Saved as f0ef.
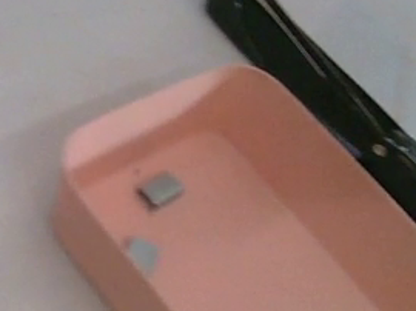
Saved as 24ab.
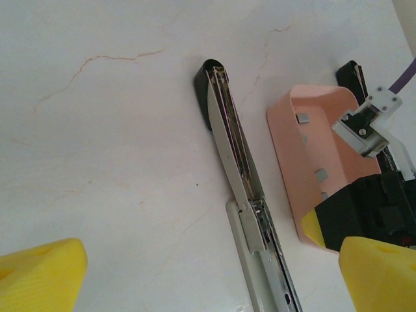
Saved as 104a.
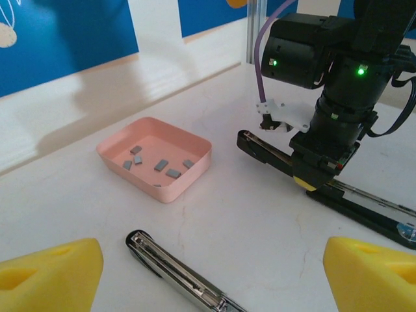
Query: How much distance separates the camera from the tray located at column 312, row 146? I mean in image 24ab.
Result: About 12.9 inches.
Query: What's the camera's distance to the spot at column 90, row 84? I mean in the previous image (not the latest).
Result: Looks like 8.3 inches.
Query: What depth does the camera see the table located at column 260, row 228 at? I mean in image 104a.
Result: I'd estimate 14.0 inches.
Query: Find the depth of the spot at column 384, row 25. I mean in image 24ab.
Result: Around 21.7 inches.
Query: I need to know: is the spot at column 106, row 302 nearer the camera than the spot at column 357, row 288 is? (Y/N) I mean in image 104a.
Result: N
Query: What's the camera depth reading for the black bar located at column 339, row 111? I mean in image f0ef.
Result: It's about 14.2 inches away.
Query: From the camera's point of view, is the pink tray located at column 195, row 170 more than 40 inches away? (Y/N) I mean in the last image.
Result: N
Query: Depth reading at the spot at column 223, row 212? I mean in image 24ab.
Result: 9.5 inches.
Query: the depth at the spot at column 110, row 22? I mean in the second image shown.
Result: 9.2 inches from the camera.
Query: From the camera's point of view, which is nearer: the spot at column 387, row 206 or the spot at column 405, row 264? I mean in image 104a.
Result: The spot at column 405, row 264, it seems.
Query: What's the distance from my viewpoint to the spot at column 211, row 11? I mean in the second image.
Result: Estimated at 11.8 inches.
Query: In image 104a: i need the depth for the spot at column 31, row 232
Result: Roughly 14.6 inches.
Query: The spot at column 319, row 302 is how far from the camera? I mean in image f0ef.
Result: Depth: 11.3 inches.
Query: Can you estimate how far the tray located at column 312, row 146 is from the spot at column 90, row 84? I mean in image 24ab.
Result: My estimate is 10.4 inches.
